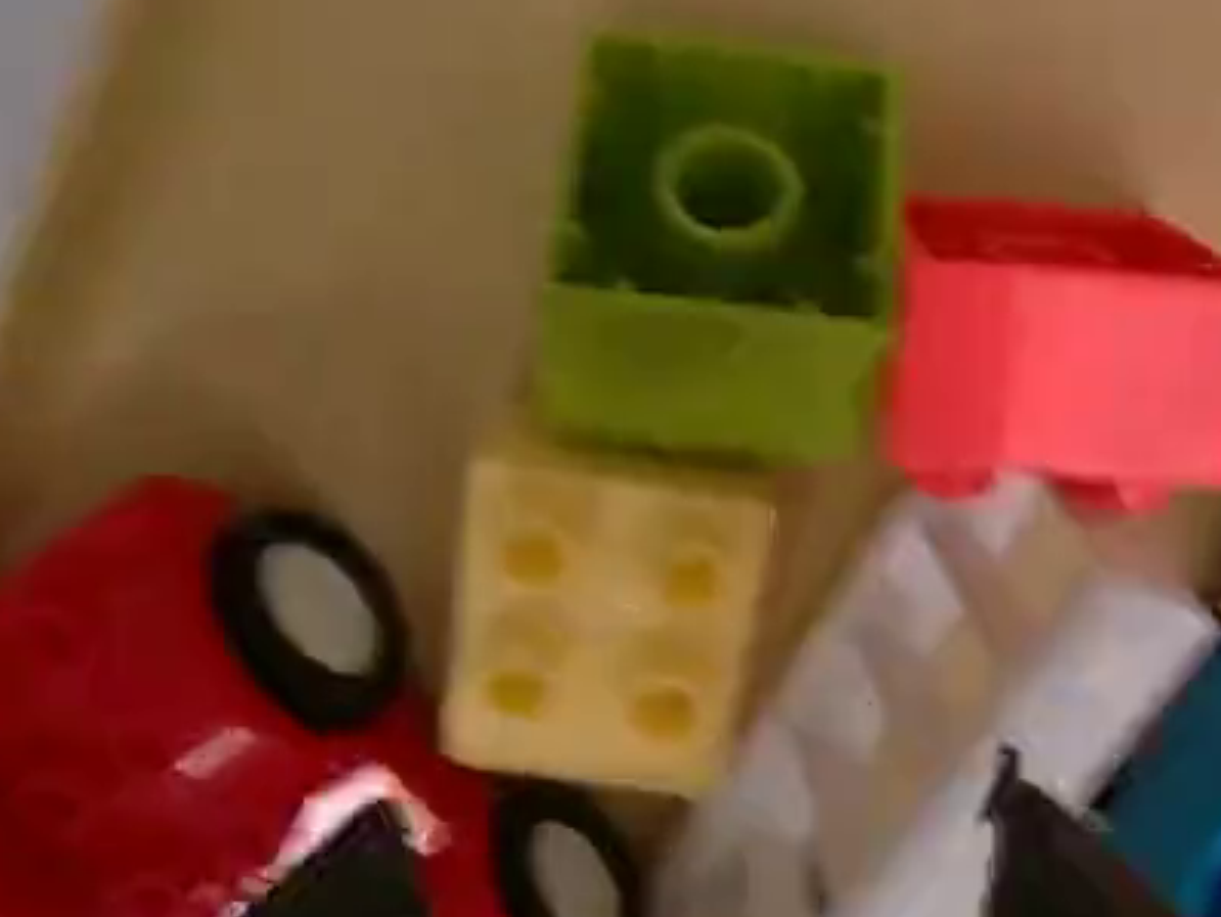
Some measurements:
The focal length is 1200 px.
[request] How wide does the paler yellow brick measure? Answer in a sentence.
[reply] The paler yellow brick is roughly 0.034 metres across.
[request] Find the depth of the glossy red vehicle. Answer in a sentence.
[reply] Measured from the camera, the glossy red vehicle is 0.134 metres away.
